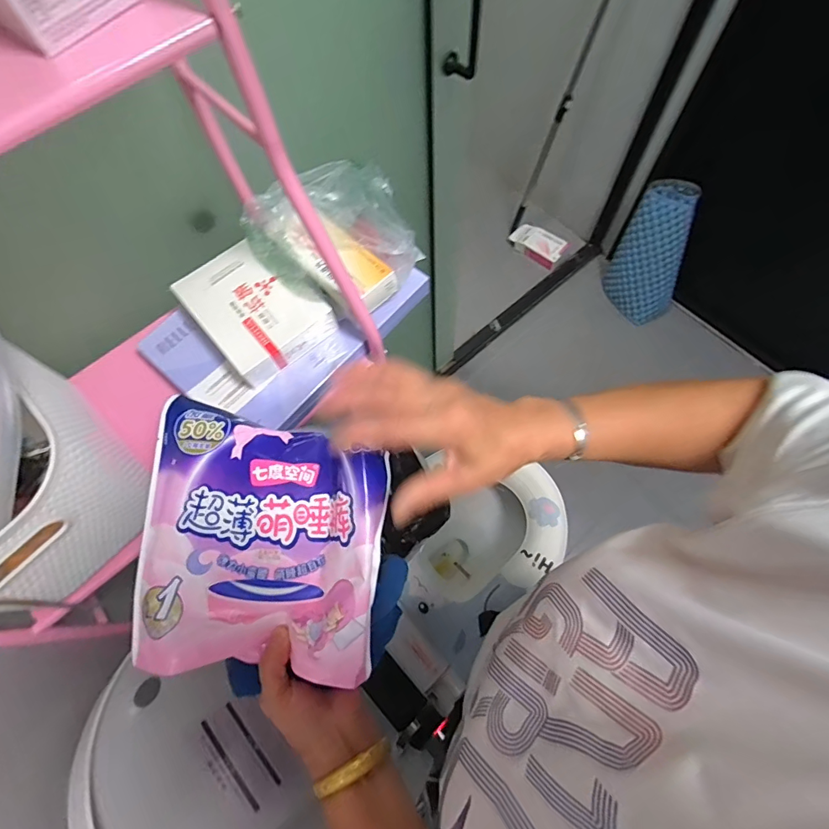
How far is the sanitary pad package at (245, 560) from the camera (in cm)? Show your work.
Edges: (182, 395), (182, 673)
Actual size: about 23.0 cm
Size in the image = 673 - 395 = 278 px
Focal length: about 440 px
Distance = focal length * actual size / size in the image = 440 * 23.0 / 278 = 36.4 cm
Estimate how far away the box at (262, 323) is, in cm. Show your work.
Edges: (217, 256), (299, 355)
Actual size: about 14.7 cm
Size in the image = sqrt((299 - 217)^2 + (355 - 256)^2) = 129 px
Distance = focal length * actual size / size in the image = 440 * 14.7 / 129 = 50.1 cm
